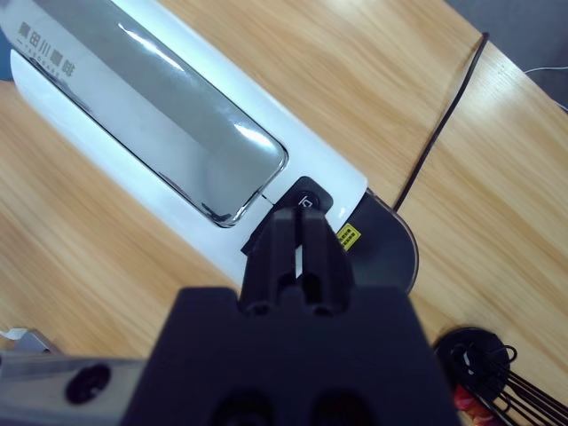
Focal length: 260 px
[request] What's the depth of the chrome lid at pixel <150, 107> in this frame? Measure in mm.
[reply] ~124 mm
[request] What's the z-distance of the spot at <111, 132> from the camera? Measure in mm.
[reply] ~125 mm
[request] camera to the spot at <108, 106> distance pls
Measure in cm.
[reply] ~12.4 cm
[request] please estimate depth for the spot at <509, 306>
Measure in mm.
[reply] ~345 mm
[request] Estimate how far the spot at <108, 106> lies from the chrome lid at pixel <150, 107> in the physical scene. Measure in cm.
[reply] ~2.0 cm
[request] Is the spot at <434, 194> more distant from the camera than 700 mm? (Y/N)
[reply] N
